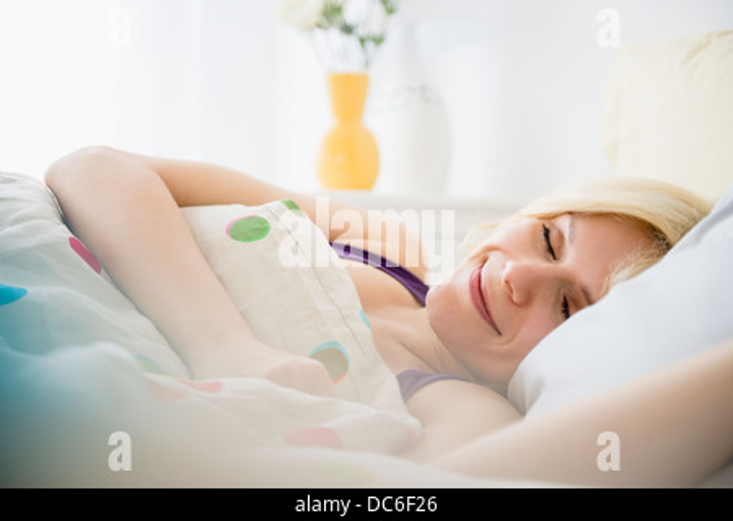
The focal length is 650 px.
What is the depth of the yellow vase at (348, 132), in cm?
195.6
